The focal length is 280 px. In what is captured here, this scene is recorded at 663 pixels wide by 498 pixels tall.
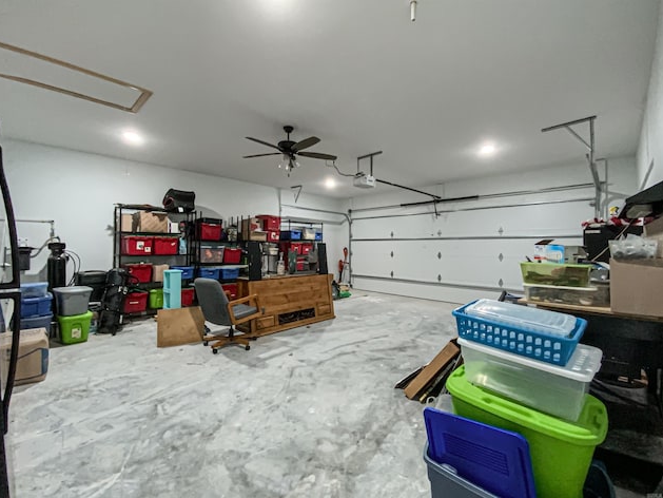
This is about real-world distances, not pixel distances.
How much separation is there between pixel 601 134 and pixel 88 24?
5.61 m

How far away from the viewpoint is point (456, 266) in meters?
6.60

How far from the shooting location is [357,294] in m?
7.51

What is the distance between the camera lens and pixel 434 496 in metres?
1.12

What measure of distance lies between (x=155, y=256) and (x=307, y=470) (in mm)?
4934

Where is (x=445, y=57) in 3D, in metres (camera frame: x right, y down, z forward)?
(0.93, -1.56, 2.31)

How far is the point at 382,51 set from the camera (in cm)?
224

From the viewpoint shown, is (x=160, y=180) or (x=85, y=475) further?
(x=160, y=180)

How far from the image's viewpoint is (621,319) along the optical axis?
151 centimetres

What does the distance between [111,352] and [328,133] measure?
12.4 ft

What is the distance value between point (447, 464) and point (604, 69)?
3336 mm

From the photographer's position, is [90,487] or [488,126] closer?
[90,487]

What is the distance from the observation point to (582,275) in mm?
1604

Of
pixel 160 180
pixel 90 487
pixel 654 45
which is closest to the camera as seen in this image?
pixel 90 487

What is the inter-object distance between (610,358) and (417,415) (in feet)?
4.08

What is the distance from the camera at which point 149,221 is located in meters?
4.81

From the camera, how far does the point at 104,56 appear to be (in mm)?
2315

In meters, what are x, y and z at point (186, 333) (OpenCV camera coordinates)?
(-1.86, 1.08, 3.61)

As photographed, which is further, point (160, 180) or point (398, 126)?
point (160, 180)

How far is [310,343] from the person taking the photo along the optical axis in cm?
364

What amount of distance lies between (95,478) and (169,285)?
258cm

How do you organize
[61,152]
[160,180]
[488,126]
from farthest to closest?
[160,180], [61,152], [488,126]

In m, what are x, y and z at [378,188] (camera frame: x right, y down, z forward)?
(1.27, -1.62, 7.57)
